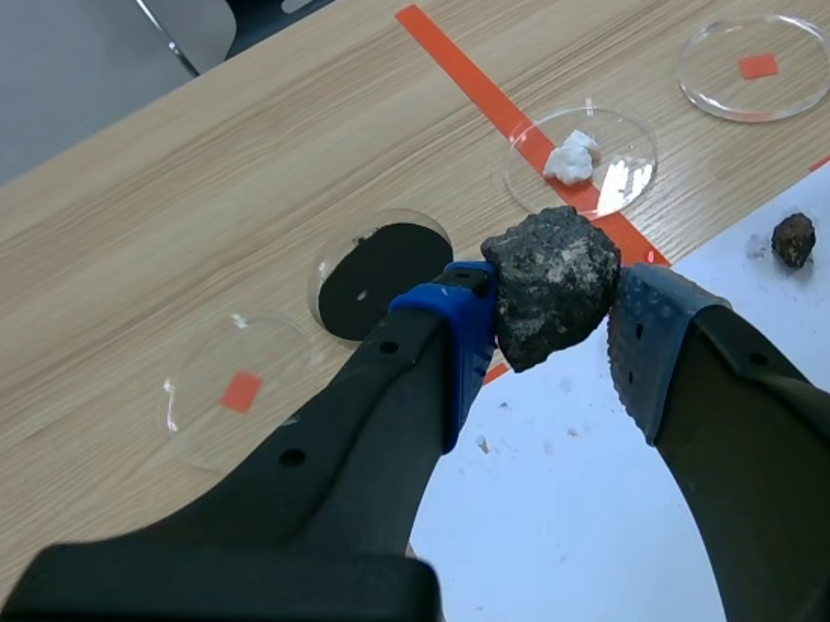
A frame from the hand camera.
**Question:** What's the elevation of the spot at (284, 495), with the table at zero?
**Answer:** about 20.7 cm

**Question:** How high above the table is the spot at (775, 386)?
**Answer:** about 18.5 cm

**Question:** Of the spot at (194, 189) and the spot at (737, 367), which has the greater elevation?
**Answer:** the spot at (737, 367)

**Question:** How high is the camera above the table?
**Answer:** about 27.3 cm

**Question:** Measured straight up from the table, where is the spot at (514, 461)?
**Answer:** about 0.0 cm

